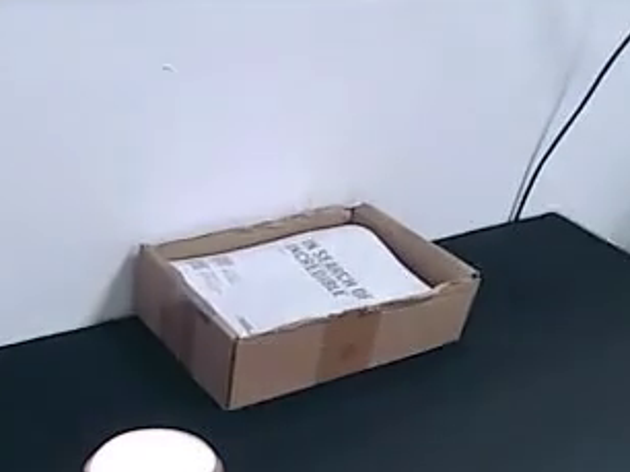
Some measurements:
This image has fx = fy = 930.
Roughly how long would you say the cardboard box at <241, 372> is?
In the real world, the longest dimension of the cardboard box at <241, 372> is about 7.8 inches.

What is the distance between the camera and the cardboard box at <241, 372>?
The camera is separated from the cardboard box at <241, 372> by 19.6 inches.

